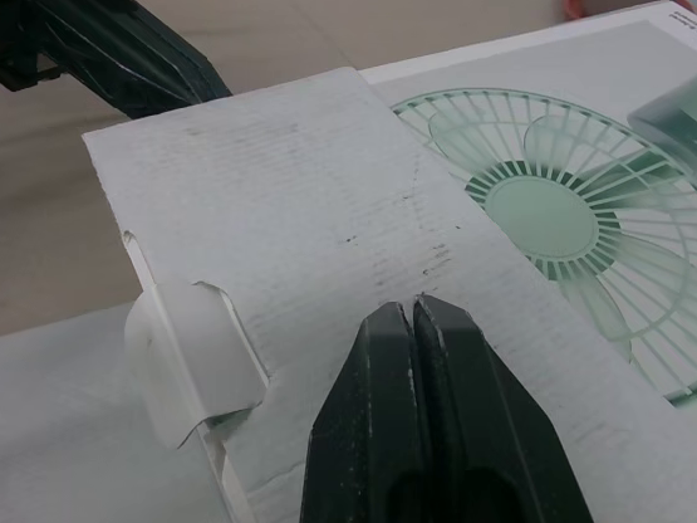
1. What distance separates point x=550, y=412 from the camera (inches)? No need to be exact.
4 inches
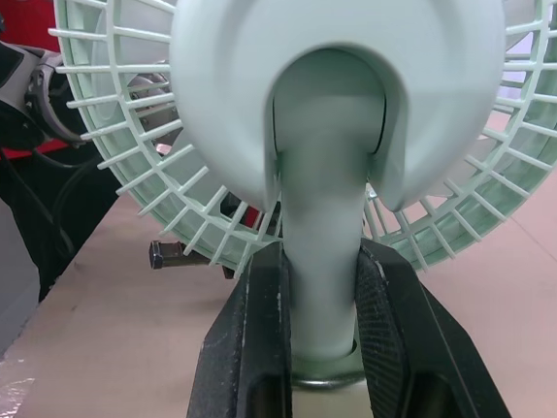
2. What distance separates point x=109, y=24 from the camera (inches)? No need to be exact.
4 inches
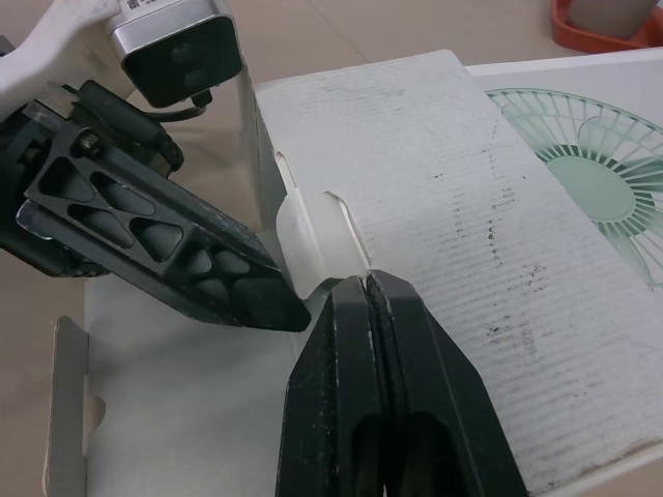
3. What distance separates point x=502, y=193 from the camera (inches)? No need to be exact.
5 inches
